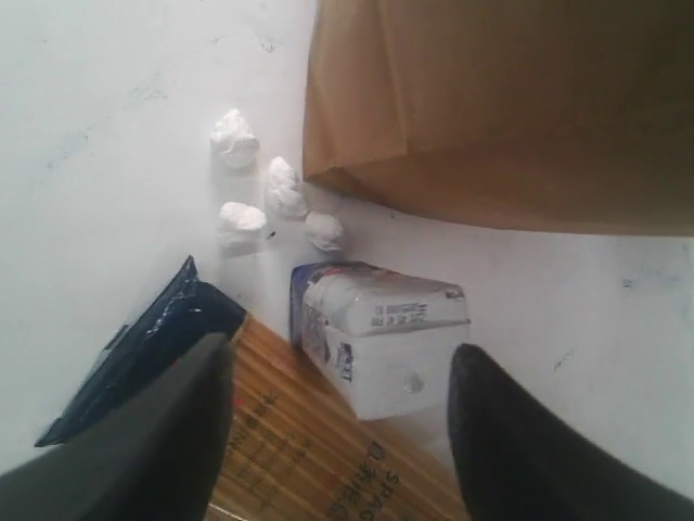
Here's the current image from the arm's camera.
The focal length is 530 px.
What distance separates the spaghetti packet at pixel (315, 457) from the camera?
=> Approximately 9.9 inches.
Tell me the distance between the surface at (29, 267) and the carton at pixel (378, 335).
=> Approximately 6.5 inches.
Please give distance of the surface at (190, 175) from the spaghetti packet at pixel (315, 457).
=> Approximately 5.7 inches.
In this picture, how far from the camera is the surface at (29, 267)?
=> Approximately 9.3 inches.
